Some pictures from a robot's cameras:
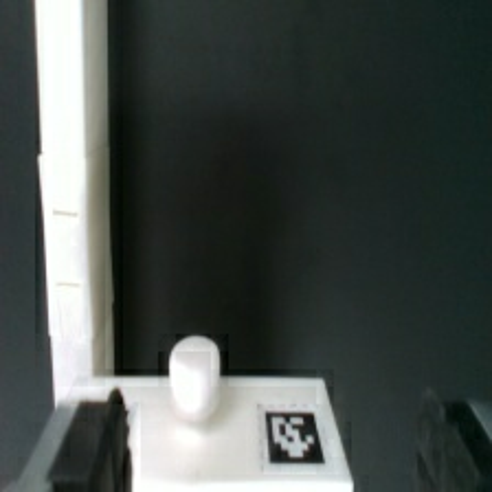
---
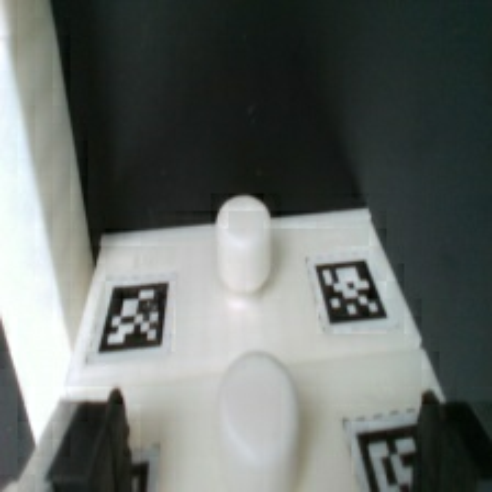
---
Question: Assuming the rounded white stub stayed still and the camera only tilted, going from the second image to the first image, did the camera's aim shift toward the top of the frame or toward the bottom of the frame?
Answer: Toward the top of the frame.

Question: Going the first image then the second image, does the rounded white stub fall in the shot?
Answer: No.

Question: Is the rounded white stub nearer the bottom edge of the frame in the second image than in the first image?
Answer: No.

